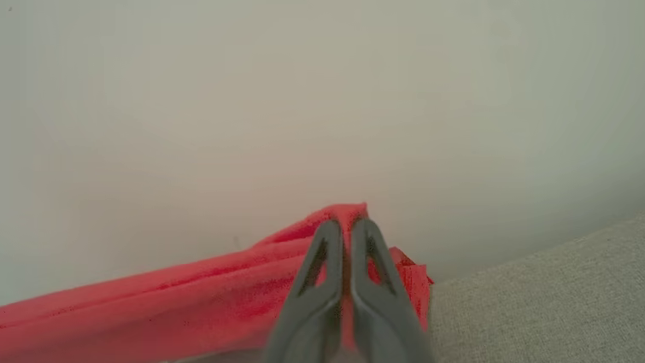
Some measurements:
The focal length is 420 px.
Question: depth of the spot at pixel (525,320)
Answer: ~7.7 in.

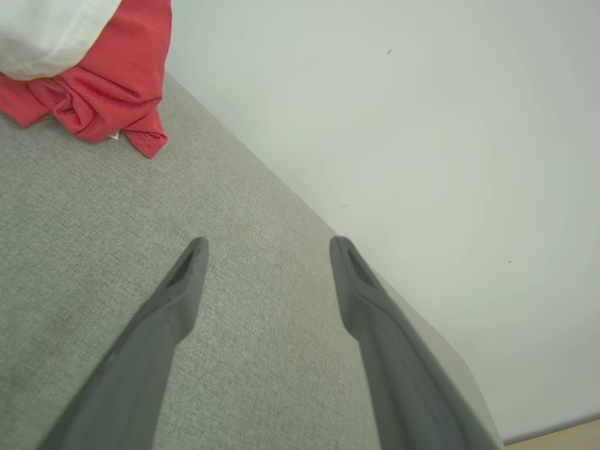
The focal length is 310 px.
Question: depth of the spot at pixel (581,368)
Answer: ~38.3 in.

